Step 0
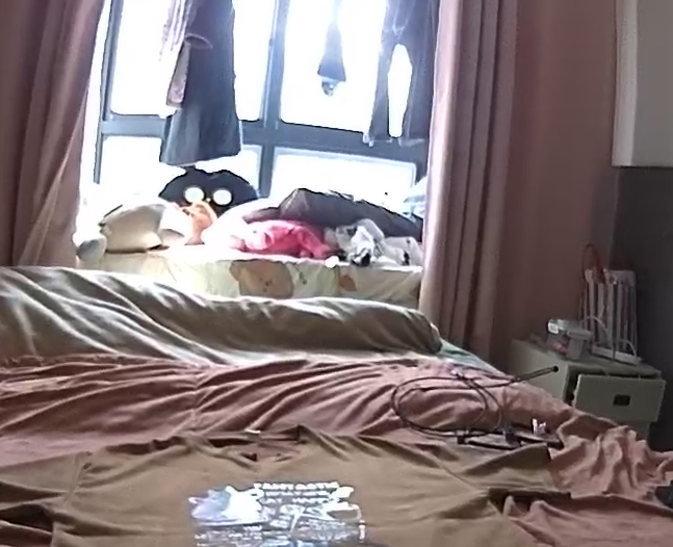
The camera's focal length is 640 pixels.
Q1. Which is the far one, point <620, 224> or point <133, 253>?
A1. point <620, 224>

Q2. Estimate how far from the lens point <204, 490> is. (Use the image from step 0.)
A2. 2.5 feet

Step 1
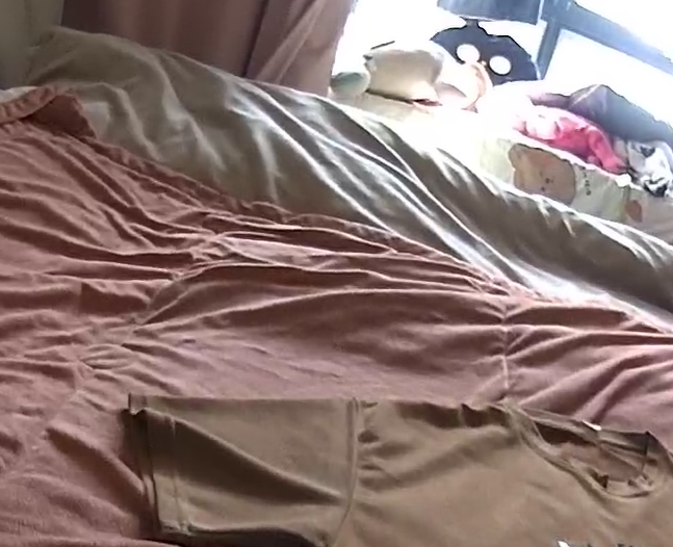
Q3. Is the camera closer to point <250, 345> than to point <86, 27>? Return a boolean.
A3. true

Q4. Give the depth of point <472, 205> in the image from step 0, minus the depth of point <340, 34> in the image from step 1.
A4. 2.2 feet

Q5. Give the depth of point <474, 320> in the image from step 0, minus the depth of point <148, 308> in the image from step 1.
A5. 5.0 feet

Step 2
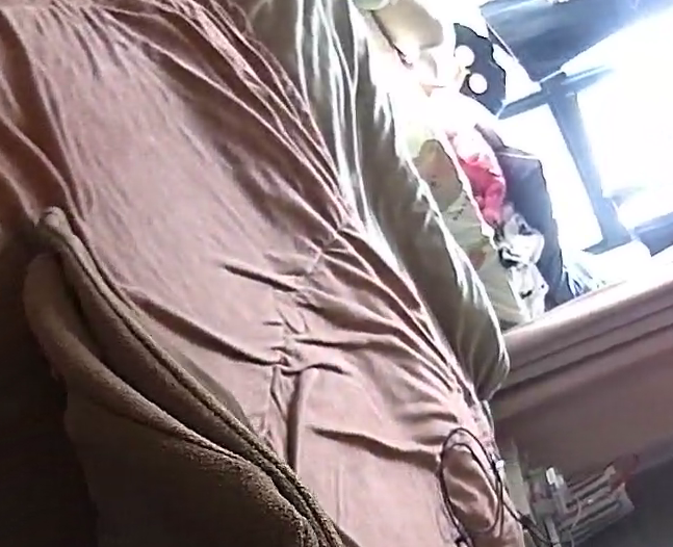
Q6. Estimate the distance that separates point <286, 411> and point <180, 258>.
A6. 0.5 feet

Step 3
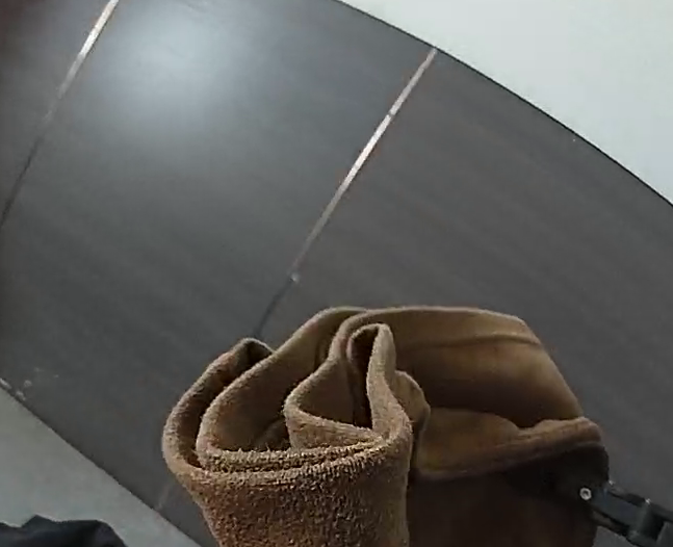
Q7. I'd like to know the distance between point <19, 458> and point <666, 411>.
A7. 4.4 feet

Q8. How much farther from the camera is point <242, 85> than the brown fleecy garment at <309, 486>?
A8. 3.9 feet

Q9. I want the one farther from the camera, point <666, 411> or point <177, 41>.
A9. point <177, 41>

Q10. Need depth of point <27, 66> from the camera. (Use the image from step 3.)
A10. 4.6 feet

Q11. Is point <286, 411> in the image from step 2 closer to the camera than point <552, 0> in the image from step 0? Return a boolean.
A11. true

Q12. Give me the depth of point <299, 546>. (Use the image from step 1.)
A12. 1.2 feet

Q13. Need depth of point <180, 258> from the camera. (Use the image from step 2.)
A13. 1.7 feet

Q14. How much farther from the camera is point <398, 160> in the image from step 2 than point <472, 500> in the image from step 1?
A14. 2.7 feet

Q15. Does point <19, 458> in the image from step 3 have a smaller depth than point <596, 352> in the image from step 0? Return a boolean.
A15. true

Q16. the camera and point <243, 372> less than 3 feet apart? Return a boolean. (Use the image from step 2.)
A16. true

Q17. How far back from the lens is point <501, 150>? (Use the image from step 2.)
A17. 6.5 feet

